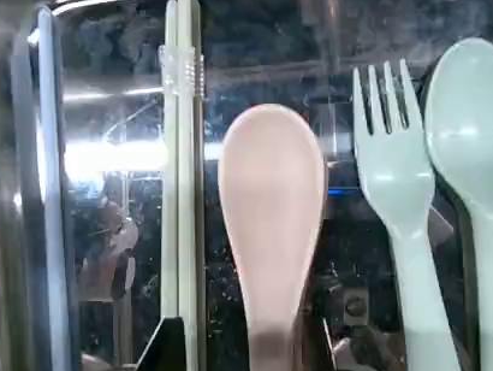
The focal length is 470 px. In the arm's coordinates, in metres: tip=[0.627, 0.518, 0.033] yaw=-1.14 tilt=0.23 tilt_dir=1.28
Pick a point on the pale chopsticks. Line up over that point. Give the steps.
Pale chopsticks: pixel (182, 183)
Where the gripper would land: (249, 332)
Error right in the image ≈ -0.028 m
Error up in the image ≈ 0.051 m
Image right, in the arm's axes = (cos(yaw), sin(yaw)) = (cos(-1.14), sin(-1.14)) = (0.418, -0.909)
Image up, in the arm's axes = (-sin(yaw), cos(yaw)) = (0.909, 0.418)
Move = error right * image right + error up * image up = -0.028 * (0.418, -0.909) + 0.051 * (0.909, 0.418) = (0.035, 0.047) m
Goal = tip + move = (0.627, 0.518) + (0.035, 0.047) = (0.662, 0.565) m
Distance to move = sqrt(0.035^2 + 0.047^2) = 0.059 m
Lined up before moving (within 0.02 m)? 0.059 >= 0.02, so no
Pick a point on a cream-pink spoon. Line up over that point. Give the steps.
Cream-pink spoon: pixel (274, 183)
Where the gripper would land: (249, 332)
Error right in the image ≈ 0.010 m
Error up in the image ≈ 0.050 m
Image right, in the arm's axes = (cos(yaw), sin(yaw)) = (cos(-1.14), sin(-1.14)) = (0.418, -0.909)
Image up, in the arm's axes = (-sin(yaw), cos(yaw)) = (0.909, 0.418)
Move = error right * image right + error up * image up = 0.010 * (0.418, -0.909) + 0.050 * (0.909, 0.418) = (0.050, 0.012) m
Goal = tip + move = (0.627, 0.518) + (0.050, 0.012) = (0.677, 0.530) m
Distance to move = sqrt(0.050^2 + 0.012^2) = 0.051 m
Lined up before moving (within 0.02 m)? 0.051 >= 0.02, so no
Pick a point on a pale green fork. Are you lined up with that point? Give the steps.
Pale green fork: pixel (396, 171)
Where the gripper would land: (249, 332)
Error right in the image ≈ 0.050 m
Error up in the image ≈ 0.054 m
Image right, in the arm's axes = (cos(yaw), sin(yaw)) = (cos(-1.14), sin(-1.14)) = (0.418, -0.909)
Image up, in the arm's axes = (-sin(yaw), cos(yaw)) = (0.909, 0.418)
Move = error right * image right + error up * image up = 0.050 * (0.418, -0.909) + 0.054 * (0.909, 0.418) = (0.070, -0.023) m
Goal = tip + move = (0.627, 0.518) + (0.070, -0.023) = (0.697, 0.495) m
Distance to move = sqrt(0.070^2 + (-0.023)^2) = 0.074 m
Lined up (within 0.02 m)? 0.074 >= 0.02, so no
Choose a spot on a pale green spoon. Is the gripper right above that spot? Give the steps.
Pale green spoon: pixel (476, 135)
Where the gripper would land: (249, 332)
Error right in the image ≈ 0.076 m
Error up in the image ≈ 0.065 m
Image right, in the arm's axes = (cos(yaw), sin(yaw)) = (cos(-1.14), sin(-1.14)) = (0.418, -0.909)
Image up, in the arm's axes = (-sin(yaw), cos(yaw)) = (0.909, 0.418)
Move = error right * image right + error up * image up = 0.076 * (0.418, -0.909) + 0.065 * (0.909, 0.418) = (0.091, -0.042) m
Goal = tip + move = (0.627, 0.518) + (0.091, -0.042) = (0.718, 0.476) m
Distance to move = sqrt(0.091^2 + (-0.042)^2) = 0.100 m
Lined up (within 0.02 m)? 0.100 >= 0.02, so no
